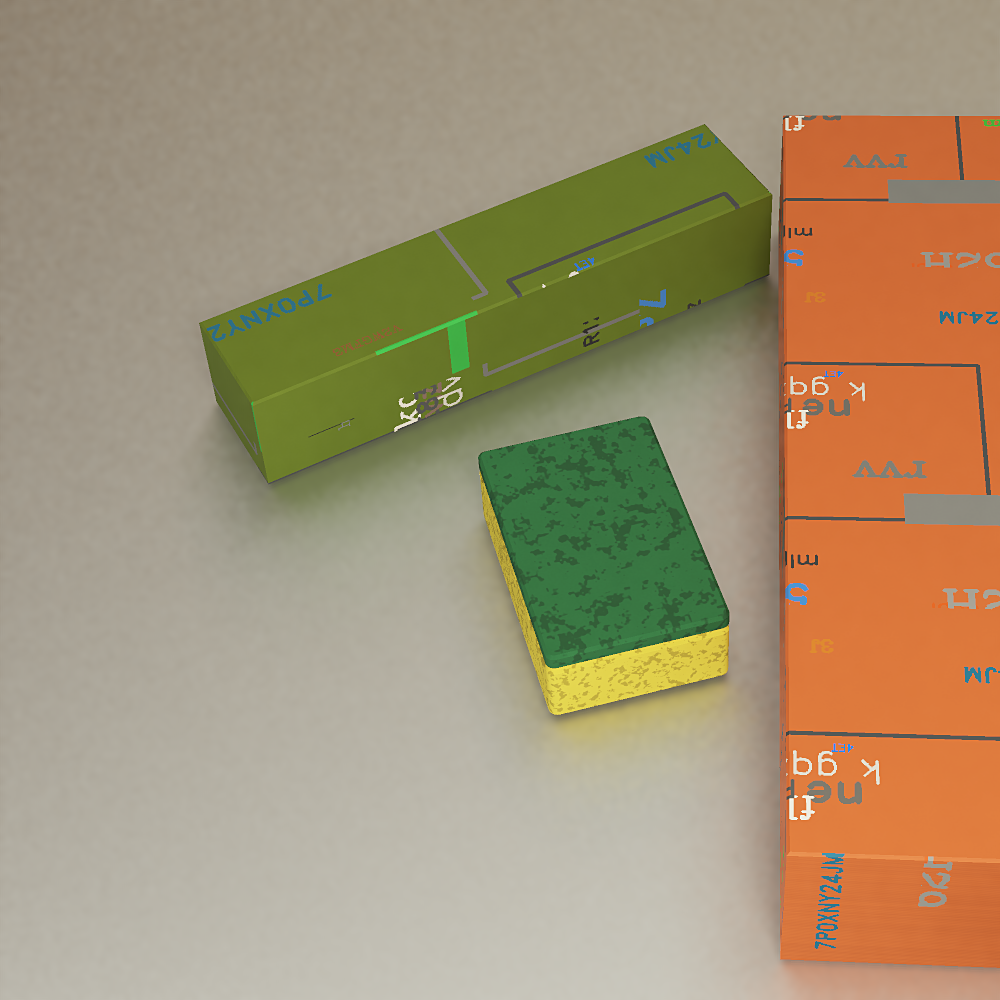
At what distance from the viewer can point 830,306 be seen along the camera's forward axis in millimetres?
723

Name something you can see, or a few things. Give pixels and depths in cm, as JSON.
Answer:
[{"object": "box", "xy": [486, 301], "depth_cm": 75.5}]

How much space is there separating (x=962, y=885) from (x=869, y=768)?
39mm

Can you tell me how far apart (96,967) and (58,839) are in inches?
1.83

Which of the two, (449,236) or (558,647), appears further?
(449,236)

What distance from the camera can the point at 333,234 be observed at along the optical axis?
842mm

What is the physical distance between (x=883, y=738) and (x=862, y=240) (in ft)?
0.656

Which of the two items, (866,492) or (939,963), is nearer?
(939,963)

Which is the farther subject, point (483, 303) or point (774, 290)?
point (774, 290)

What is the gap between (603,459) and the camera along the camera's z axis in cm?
71.7

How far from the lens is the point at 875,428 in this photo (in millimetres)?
686

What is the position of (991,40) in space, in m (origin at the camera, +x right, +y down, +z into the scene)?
(0.195, -0.182, 0.895)

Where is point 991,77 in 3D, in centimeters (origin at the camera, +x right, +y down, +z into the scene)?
(19.1, -16.4, 88.0)

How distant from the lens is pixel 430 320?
75.1 centimetres

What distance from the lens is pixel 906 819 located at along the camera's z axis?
0.593m

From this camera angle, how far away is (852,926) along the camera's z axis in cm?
61.2

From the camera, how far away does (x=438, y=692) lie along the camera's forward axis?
0.698 metres

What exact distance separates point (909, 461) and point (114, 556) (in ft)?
0.852
